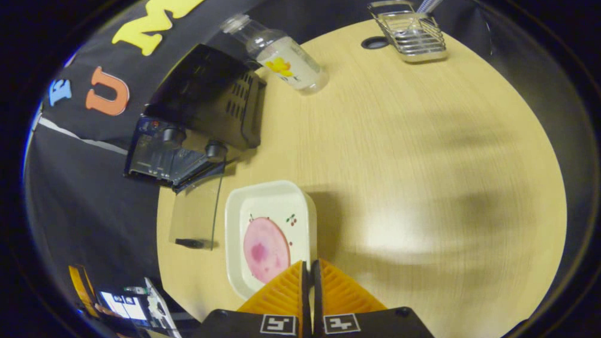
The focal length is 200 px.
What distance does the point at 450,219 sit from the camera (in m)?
0.134

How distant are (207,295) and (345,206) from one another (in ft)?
1.323

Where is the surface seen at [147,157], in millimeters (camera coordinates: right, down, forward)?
(-431, -50, 419)

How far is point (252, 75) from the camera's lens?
1.237 ft

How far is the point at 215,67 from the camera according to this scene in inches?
11.42

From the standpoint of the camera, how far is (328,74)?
11.46 inches

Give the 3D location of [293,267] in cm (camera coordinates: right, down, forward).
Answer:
(-0.6, 8.4, 12.9)

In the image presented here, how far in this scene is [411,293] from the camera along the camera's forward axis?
0.414 ft

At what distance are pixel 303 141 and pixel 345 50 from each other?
0.753ft

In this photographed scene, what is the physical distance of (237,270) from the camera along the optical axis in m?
0.205

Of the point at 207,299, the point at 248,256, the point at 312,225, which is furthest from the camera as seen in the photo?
the point at 207,299

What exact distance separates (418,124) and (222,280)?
42.6 cm

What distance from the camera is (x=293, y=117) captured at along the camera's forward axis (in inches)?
12.03

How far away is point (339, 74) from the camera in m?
0.281

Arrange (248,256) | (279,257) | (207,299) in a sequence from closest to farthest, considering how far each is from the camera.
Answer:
(279,257)
(248,256)
(207,299)

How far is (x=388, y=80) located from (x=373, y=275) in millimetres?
276

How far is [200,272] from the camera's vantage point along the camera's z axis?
0.351m

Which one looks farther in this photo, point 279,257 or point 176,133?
point 176,133

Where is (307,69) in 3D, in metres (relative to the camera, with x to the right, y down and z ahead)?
(0.009, -0.168, 0.251)

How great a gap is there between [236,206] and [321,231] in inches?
4.41

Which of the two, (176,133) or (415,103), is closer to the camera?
(415,103)

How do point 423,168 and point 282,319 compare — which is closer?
point 282,319

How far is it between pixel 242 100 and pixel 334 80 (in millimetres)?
169
